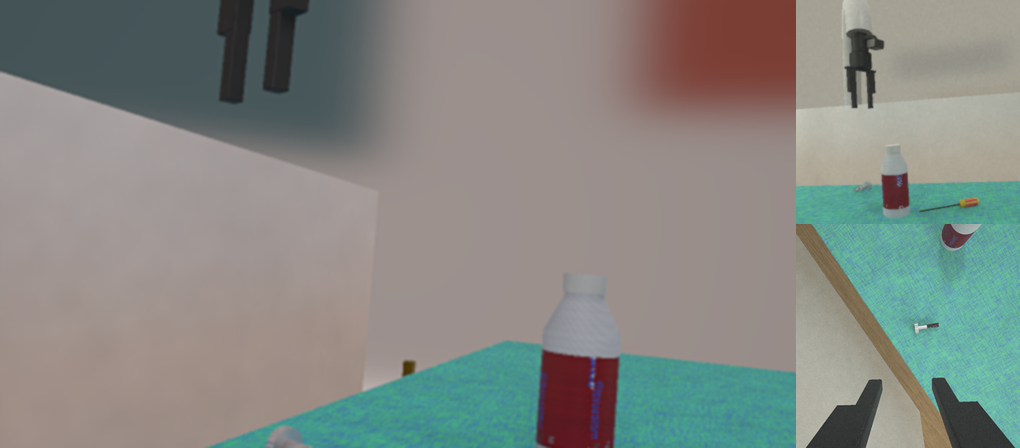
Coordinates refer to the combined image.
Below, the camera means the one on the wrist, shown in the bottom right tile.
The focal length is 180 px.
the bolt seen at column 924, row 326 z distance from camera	37 cm
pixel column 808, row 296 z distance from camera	84 cm
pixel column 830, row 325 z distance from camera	87 cm
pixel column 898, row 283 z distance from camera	37 cm
